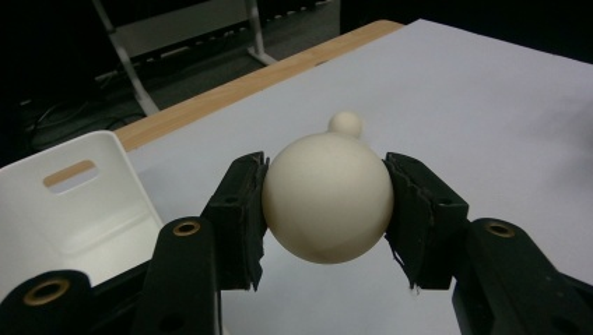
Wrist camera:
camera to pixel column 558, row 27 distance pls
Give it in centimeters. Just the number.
74.2

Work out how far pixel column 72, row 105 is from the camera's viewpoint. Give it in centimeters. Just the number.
169.8

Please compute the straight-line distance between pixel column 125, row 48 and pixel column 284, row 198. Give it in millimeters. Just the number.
1756

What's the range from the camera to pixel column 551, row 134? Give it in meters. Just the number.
0.355

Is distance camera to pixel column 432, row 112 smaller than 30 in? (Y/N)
Y

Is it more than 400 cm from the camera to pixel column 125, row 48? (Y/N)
N

